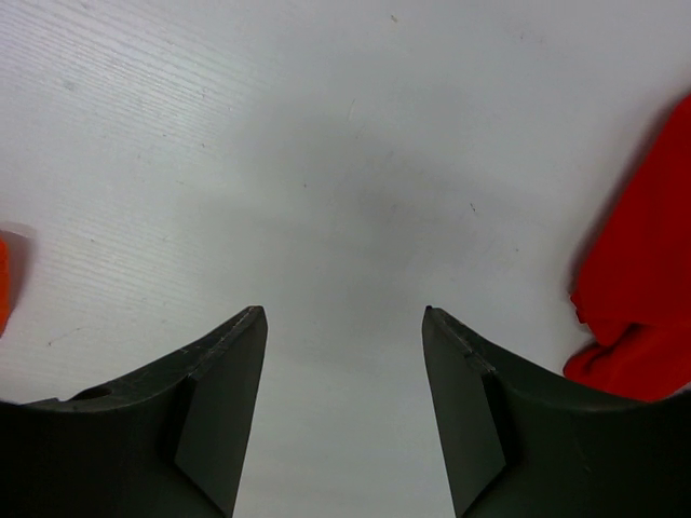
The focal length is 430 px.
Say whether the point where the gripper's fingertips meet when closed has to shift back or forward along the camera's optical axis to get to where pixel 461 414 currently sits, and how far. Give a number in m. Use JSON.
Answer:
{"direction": "back", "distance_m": 0.050}

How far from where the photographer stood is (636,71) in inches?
10.70

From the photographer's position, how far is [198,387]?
0.277ft

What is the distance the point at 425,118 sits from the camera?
25.1cm

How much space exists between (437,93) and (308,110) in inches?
3.05

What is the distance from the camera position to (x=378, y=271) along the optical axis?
27.2cm

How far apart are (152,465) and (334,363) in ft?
0.727

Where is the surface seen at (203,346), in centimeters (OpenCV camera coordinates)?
(-3.4, 2.2, 10.4)

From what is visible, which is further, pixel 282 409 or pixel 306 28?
pixel 282 409

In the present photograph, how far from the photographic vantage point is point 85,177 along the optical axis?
22.2cm

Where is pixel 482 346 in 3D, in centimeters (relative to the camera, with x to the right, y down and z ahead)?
(3.4, 2.1, 10.2)

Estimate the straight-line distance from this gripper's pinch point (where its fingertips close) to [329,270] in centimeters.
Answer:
11.6

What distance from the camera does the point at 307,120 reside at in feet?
0.779

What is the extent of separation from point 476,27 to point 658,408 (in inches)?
10.07

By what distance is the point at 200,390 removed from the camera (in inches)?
3.38

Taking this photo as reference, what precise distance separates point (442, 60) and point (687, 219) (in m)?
0.176

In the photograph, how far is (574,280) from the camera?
306 mm

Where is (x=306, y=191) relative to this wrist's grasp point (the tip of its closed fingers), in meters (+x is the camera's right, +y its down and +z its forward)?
(-0.021, -0.059, 0.099)

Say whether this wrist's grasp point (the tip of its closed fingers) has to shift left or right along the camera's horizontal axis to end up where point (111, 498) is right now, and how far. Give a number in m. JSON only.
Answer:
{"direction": "left", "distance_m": 0.033}

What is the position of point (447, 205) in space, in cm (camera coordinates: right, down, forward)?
(6.7, -3.3, 27.0)

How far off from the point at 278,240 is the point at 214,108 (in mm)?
80

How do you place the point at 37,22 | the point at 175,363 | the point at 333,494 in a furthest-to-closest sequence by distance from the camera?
the point at 333,494 > the point at 37,22 > the point at 175,363

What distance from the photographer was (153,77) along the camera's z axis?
21.6 cm

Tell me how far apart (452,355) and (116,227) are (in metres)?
0.200

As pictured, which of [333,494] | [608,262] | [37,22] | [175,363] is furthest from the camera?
[333,494]

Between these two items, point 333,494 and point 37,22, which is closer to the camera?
point 37,22

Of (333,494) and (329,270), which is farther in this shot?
(333,494)
